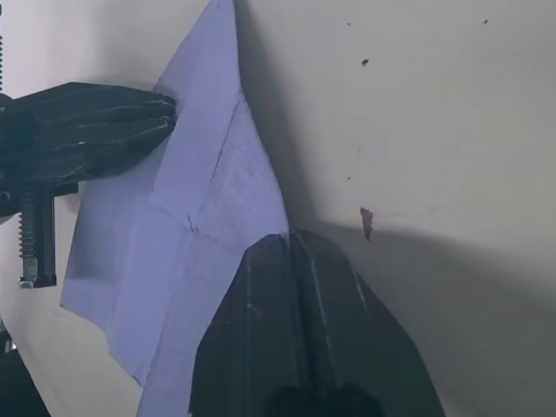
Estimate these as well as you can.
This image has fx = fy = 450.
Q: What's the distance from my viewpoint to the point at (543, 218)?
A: 7.6 cm.
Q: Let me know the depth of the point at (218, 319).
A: 7.0 cm.
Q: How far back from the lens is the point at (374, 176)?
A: 9.8 cm.
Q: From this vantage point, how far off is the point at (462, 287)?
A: 8.6 cm.
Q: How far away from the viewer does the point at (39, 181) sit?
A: 16.8 cm.
